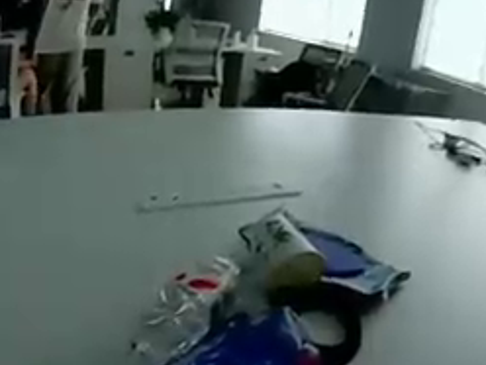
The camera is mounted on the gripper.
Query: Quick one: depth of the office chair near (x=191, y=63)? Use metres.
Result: 3.190 meters.
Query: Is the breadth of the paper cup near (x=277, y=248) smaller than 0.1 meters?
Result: Yes.
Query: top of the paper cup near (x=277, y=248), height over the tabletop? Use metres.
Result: 0.071 meters.
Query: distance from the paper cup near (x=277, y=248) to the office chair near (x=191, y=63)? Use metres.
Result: 3.098 meters.
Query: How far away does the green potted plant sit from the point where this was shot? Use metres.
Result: 3.278 meters.
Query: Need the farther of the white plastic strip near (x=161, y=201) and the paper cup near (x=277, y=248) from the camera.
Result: The white plastic strip.
